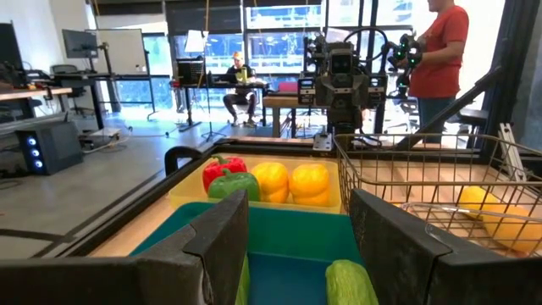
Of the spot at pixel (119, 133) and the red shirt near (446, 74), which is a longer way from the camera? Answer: The spot at pixel (119, 133)
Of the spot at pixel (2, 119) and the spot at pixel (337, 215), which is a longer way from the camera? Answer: The spot at pixel (2, 119)
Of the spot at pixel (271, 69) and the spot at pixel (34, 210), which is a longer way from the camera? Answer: The spot at pixel (271, 69)
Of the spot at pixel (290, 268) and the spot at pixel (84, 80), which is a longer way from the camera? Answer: The spot at pixel (84, 80)
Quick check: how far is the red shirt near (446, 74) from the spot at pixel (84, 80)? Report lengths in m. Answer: Approximately 4.00 meters
